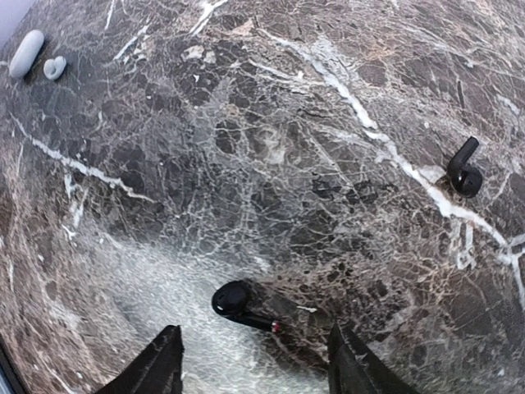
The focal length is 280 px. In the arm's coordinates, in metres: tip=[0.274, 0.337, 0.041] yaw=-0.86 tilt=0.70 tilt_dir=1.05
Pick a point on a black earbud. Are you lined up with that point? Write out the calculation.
Black earbud: at (238, 301)
Going straight down, the gripper lands at: (271, 324)
Offset right in the picture ≈ -0.014 m
Offset up in the picture ≈ 0.011 m
Picture right, in the arm's axes = (cos(yaw), sin(yaw)) = (cos(-0.86), sin(-0.86)) = (0.652, -0.758)
Picture up, in the arm's axes = (-sin(yaw), cos(yaw)) = (0.758, 0.652)
Move = offset right × picture right + offset up × picture up = -0.014 × (0.652, -0.758) + 0.011 × (0.758, 0.652) = (-0.001, 0.018) m
Goal = tip + move = (0.274, 0.337) + (-0.001, 0.018) = (0.273, 0.355) m
Length of the move = √((-0.001)² + 0.018²) = 0.018 m
Lined up (within 0.02 m)? 0.018 < 0.02, so yes
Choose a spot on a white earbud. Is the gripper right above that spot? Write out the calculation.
White earbud: at (55, 67)
Going straight down, the gripper lands at: (271, 324)
Offset right in the picture ≈ -0.207 m
Offset up in the picture ≈ 0.199 m
Picture right, in the arm's axes = (cos(yaw), sin(yaw)) = (cos(-0.86), sin(-0.86)) = (0.652, -0.758)
Picture up, in the arm's axes = (-sin(yaw), cos(yaw)) = (0.758, 0.652)
Move = offset right × picture right + offset up × picture up = -0.207 × (0.652, -0.758) + 0.199 × (0.758, 0.652) = (0.016, 0.287) m
Goal = tip + move = (0.274, 0.337) + (0.016, 0.287) = (0.290, 0.624) m
Length of the move = √(0.016² + 0.287²) = 0.287 m
Lined up (within 0.02 m)? 0.287 ≥ 0.02, so no
